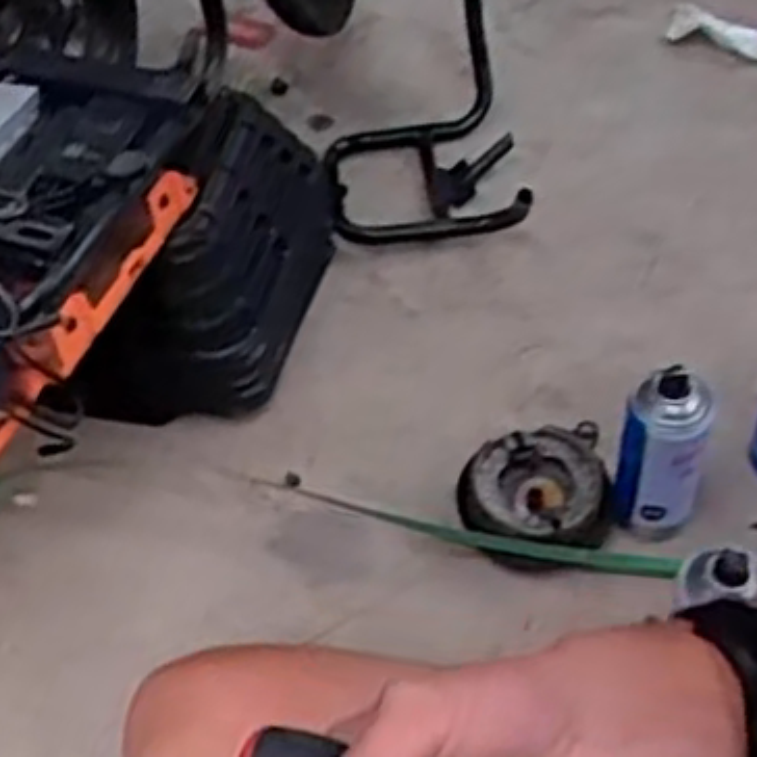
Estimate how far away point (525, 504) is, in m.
1.06
